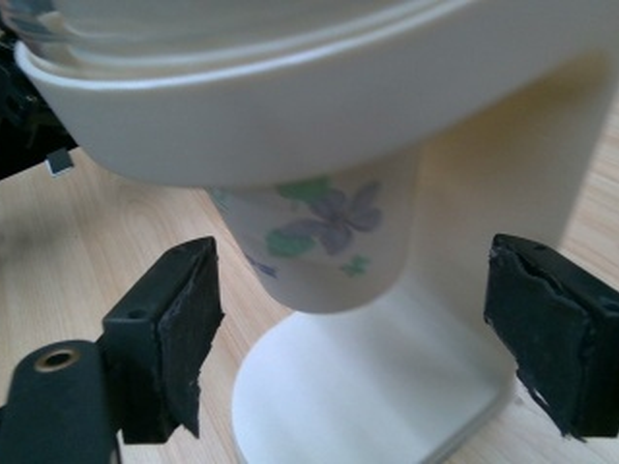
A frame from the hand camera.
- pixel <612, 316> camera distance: 6 cm
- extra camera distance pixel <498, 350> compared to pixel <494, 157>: 5 cm
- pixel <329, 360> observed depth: 21 cm
